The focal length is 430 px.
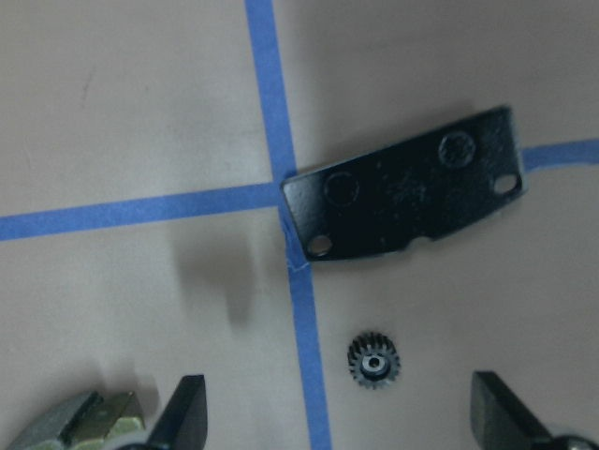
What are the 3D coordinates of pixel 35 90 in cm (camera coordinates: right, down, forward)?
(-10.2, -5.2, 16.6)

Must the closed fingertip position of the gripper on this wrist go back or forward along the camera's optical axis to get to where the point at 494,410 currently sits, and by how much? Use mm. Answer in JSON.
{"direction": "back", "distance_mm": 33}

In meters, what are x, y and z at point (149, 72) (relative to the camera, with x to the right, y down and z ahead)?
(-0.058, -0.058, 0.164)

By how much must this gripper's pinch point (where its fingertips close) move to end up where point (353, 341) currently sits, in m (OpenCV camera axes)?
(0.010, -0.007, 0.029)

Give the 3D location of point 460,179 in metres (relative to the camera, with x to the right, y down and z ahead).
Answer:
(0.060, -0.018, 0.164)

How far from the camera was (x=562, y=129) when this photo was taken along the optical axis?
17.0 cm

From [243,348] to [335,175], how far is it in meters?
0.087

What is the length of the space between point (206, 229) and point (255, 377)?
71mm

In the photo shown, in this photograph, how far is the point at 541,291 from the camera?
18.6cm

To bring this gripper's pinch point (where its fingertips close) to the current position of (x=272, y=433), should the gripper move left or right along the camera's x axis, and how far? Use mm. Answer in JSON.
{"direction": "left", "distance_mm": 26}

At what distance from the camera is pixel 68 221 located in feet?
0.584

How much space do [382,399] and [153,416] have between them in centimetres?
10.5

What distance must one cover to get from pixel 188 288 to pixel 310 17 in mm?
118

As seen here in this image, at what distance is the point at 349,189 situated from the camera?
0.164 metres

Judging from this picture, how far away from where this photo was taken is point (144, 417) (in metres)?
0.200

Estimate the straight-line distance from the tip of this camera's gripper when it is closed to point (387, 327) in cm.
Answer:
4.1

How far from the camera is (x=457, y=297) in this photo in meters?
0.187

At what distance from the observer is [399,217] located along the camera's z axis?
167 millimetres

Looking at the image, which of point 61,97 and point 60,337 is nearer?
point 61,97

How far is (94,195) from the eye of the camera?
0.176 meters

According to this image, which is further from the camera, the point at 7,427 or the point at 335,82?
the point at 7,427

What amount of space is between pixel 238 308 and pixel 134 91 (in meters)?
0.097

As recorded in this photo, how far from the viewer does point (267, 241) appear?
18.0 centimetres

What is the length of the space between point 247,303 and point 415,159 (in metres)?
0.091
